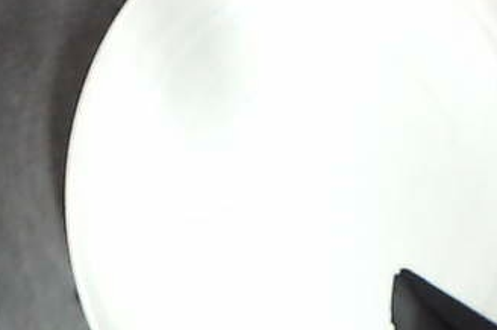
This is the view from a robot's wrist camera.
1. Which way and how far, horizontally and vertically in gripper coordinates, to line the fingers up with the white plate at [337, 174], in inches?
right by 2.0 in and down by 1.3 in
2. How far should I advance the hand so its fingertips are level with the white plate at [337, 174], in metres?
approx. 0.123 m
